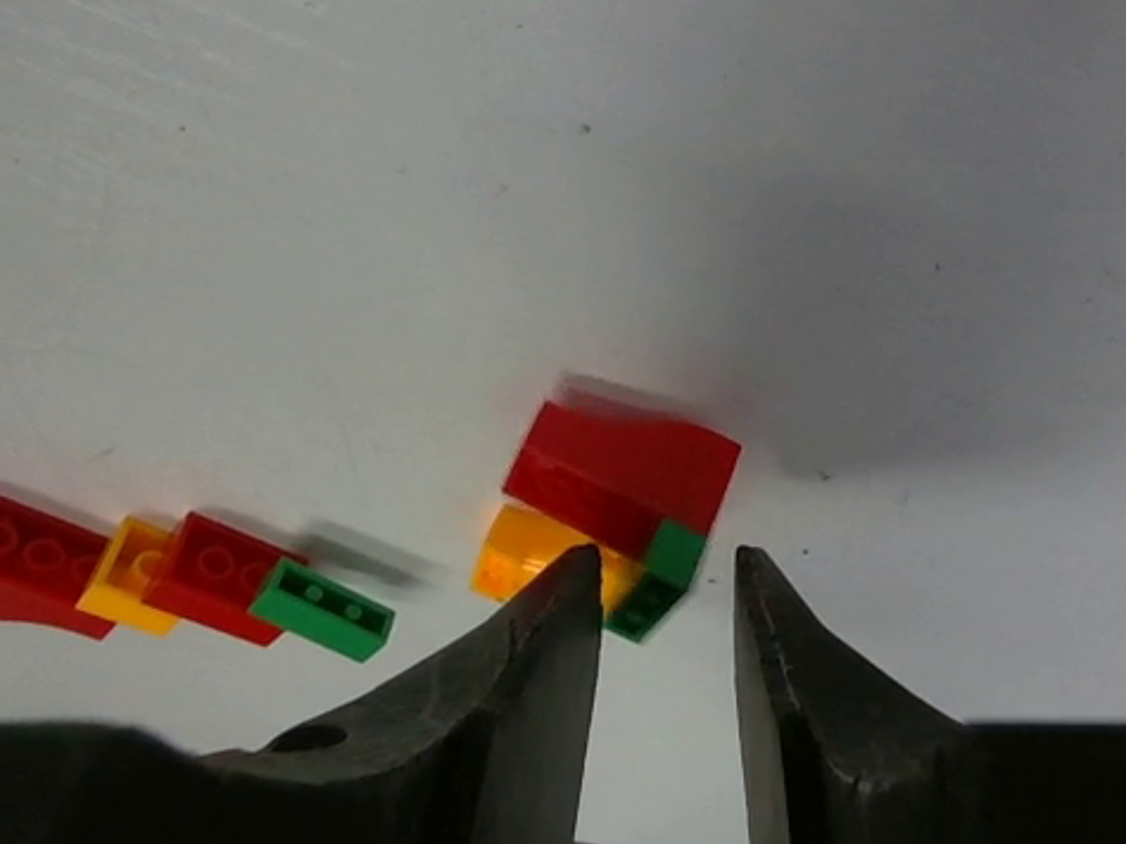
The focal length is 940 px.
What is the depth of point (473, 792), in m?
0.070
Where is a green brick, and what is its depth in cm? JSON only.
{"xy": [307, 602], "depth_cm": 16.9}
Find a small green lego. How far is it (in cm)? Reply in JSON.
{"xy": [671, 564], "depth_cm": 14.4}
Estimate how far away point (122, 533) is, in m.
0.170
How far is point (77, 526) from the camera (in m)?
0.173
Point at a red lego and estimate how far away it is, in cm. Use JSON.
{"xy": [212, 576], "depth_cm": 16.8}
